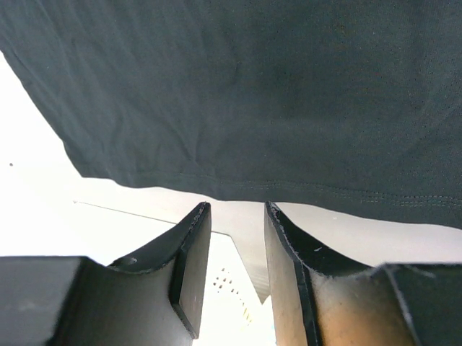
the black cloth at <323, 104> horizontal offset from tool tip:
1.9 in to the right
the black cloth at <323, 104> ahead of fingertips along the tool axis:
1.9 in
